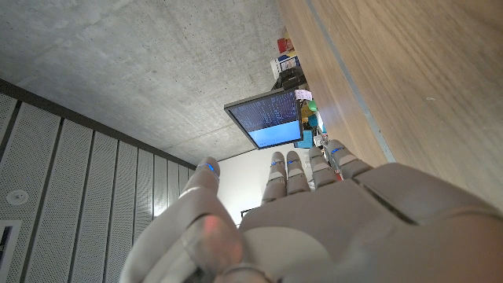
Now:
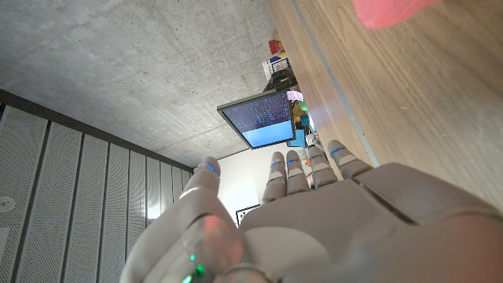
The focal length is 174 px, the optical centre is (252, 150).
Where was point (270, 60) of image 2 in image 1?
[279, 58]
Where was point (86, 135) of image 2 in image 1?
[97, 132]
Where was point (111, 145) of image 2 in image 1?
[121, 142]
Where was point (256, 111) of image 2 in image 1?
[263, 110]
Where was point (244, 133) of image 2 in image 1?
[251, 132]
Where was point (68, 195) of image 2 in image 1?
[78, 190]
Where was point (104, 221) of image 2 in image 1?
[111, 217]
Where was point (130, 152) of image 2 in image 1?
[139, 150]
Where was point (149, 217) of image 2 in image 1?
[156, 215]
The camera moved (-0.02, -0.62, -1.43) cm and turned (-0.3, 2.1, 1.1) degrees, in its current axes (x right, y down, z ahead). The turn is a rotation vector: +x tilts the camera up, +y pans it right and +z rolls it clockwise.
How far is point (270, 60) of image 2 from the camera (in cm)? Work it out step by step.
In image 1: (279, 58)
Lens distortion: small, but non-square pixels can throw off triangulation
Estimated depth ≈ 104.8 cm
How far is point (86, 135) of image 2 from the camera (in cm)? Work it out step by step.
In image 1: (97, 132)
Lens distortion: small
With the camera's turn undone = (97, 132) rotated by (0.3, -2.1, -1.1) degrees = (85, 134)
Disparity in x = 85 − 86 = -1 px, too small to triangulate
Estimated depth ≈ 140.7 cm
